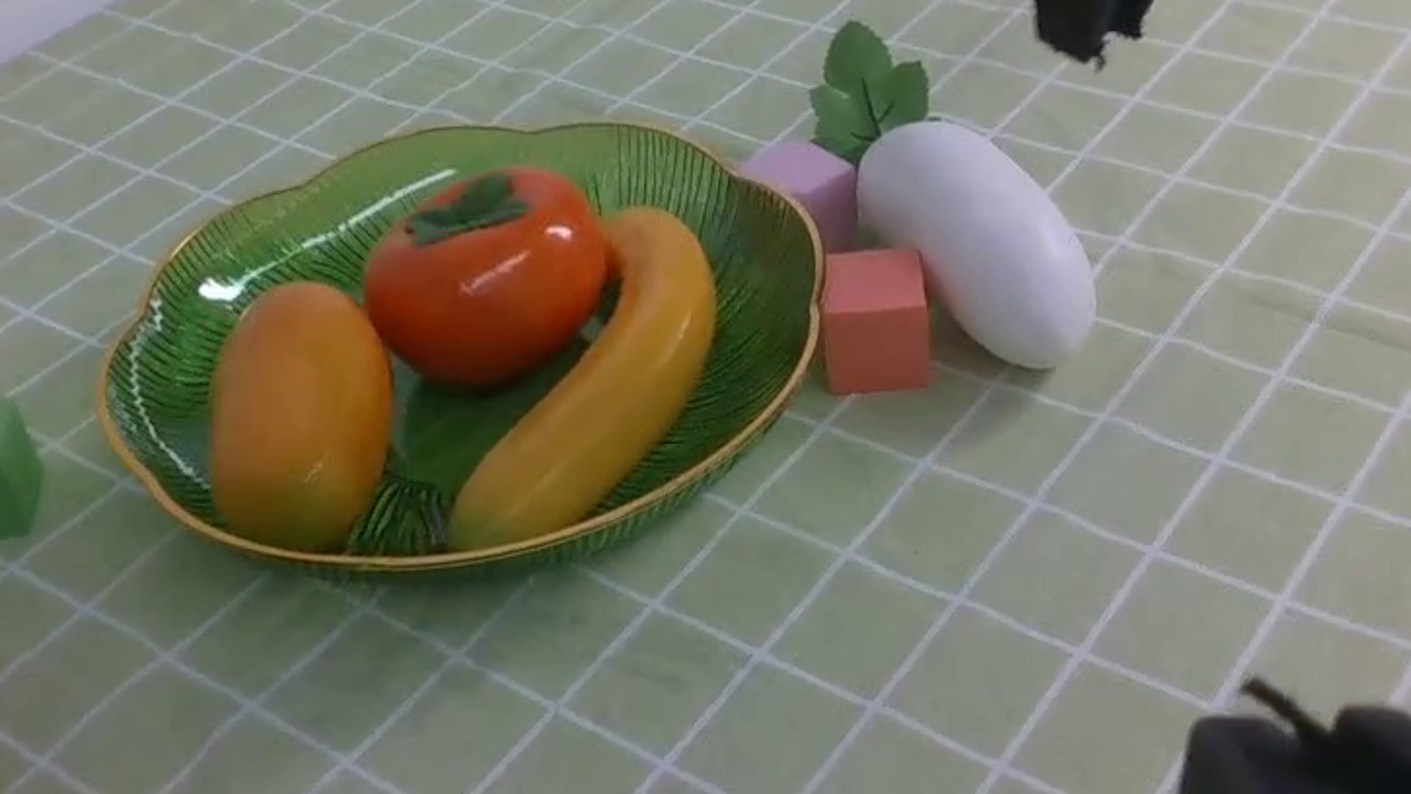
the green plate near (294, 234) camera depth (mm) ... 651
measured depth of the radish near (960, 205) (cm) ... 58.2
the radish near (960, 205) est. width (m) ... 0.048
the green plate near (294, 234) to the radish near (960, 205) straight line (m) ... 0.243
